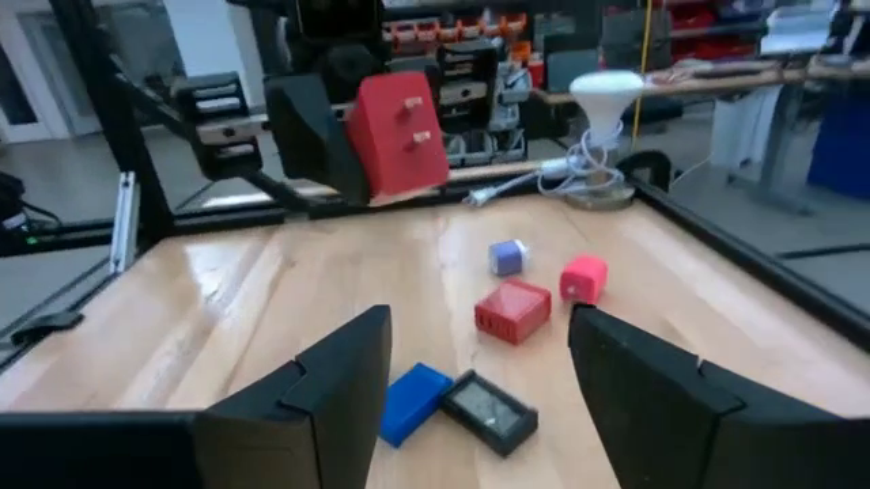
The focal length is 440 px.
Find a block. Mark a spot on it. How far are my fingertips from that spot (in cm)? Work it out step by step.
Where the fingertips would meet: pixel (479, 323), depth ≈ 10.9 cm
Block: pixel (511, 313), depth ≈ 36.7 cm
Forward = object depth - fingertip depth = 36.7 - 10.9 = 25.8 cm
Right of the fingertips ≈ 5.2 cm
Down from the fingertips ≈ 3.5 cm
Distance = √(forward² + right² + down²) = √(25.8² + 5.2² + 3.5²) = 26.6 cm
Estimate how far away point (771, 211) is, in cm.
252.0
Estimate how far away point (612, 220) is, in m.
0.578
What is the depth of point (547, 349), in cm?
36.3
